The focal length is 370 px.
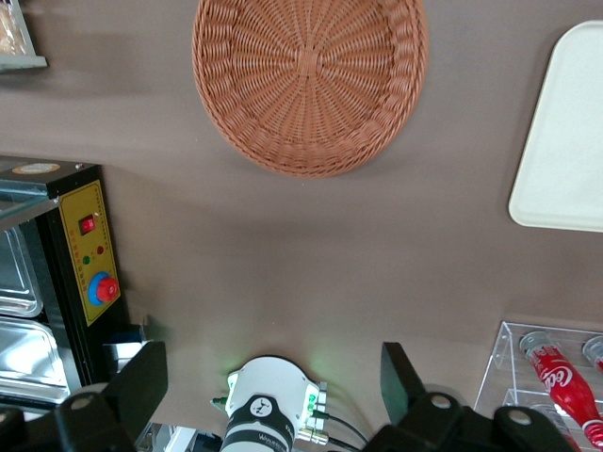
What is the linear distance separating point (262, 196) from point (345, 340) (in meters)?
0.316

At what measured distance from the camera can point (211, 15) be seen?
454 mm

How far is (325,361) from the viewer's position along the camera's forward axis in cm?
71.8

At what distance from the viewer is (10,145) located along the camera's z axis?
62.0 centimetres

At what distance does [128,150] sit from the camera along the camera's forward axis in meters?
0.592

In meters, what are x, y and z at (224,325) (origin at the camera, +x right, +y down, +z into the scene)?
(-0.156, 0.185, 0.716)

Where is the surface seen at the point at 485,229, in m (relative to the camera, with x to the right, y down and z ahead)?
(0.281, -0.003, 0.564)

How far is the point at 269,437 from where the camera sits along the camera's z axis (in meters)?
0.579

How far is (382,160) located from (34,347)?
0.749 meters

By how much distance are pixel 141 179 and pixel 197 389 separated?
47.9 centimetres

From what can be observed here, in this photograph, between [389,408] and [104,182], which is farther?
[104,182]

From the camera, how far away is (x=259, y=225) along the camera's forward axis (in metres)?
0.615

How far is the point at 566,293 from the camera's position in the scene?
588 millimetres

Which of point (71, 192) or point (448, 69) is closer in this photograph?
point (448, 69)

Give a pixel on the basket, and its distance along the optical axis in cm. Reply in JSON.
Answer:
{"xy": [310, 75], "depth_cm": 50.0}

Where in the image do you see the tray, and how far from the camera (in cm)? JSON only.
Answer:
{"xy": [570, 141], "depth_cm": 49.4}

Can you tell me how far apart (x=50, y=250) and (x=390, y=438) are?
1.948 feet

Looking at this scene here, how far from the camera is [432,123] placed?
511mm
